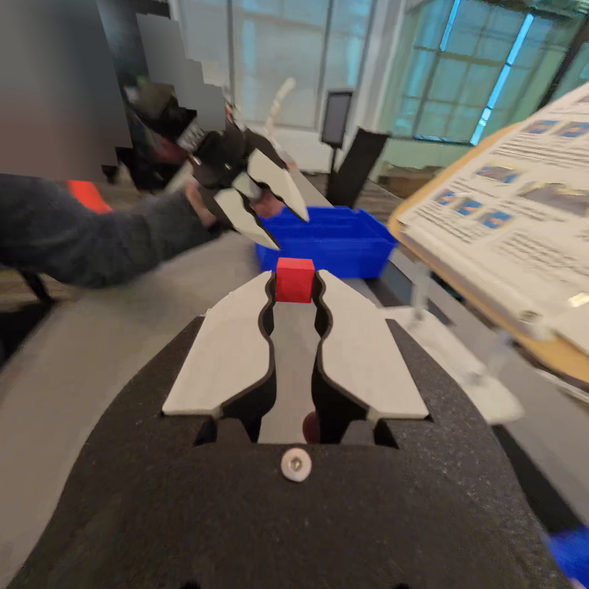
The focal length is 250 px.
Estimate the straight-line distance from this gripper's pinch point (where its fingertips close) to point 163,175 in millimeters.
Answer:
2414

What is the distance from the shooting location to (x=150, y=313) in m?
0.416

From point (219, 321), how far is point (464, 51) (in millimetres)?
6497

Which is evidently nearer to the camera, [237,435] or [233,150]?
[237,435]

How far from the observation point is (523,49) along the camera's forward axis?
421.4cm

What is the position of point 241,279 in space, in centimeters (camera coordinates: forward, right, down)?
(52.5, -11.3, -3.2)

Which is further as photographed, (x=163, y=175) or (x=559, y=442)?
(x=163, y=175)

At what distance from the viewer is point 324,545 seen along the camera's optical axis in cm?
4.0

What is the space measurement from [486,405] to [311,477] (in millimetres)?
401

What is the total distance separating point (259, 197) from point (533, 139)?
364 mm

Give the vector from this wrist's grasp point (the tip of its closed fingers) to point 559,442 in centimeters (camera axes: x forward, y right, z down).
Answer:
(16.4, 32.9, 19.4)

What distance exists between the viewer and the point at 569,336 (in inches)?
7.74

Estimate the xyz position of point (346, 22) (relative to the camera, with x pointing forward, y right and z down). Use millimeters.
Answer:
(3966, 835, -4370)

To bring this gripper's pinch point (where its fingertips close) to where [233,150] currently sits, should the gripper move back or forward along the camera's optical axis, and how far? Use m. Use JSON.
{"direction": "forward", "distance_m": 0.125}

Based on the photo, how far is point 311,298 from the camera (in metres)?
0.138

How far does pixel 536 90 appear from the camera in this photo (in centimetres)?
446.5

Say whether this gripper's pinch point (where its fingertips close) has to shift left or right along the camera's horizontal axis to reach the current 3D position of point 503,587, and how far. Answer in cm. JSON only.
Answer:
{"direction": "right", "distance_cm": 3.0}

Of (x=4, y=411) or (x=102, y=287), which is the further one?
(x=102, y=287)

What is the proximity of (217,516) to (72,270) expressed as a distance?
0.495m

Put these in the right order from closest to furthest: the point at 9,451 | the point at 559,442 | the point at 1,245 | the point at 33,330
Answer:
1. the point at 9,451
2. the point at 559,442
3. the point at 1,245
4. the point at 33,330

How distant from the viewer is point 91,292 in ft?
1.449

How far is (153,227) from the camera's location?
392 mm

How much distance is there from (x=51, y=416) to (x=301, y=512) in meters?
0.365

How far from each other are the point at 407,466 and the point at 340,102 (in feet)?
6.756

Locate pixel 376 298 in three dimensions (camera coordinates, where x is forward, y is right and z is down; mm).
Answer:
(515, 170, 9)

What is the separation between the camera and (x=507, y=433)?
0.311m

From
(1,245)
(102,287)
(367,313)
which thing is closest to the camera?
(367,313)
